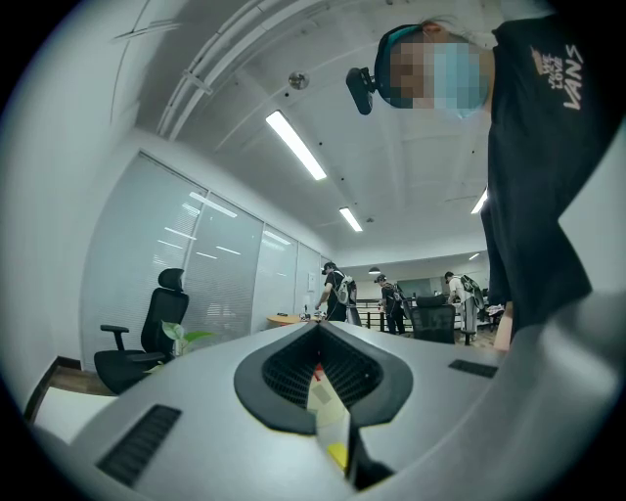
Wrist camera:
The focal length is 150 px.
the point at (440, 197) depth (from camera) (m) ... 3.36
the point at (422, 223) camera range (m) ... 4.52
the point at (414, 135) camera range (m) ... 2.03
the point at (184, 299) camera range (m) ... 0.85
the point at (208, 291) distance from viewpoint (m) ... 1.66
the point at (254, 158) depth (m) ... 2.59
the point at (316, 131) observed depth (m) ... 2.24
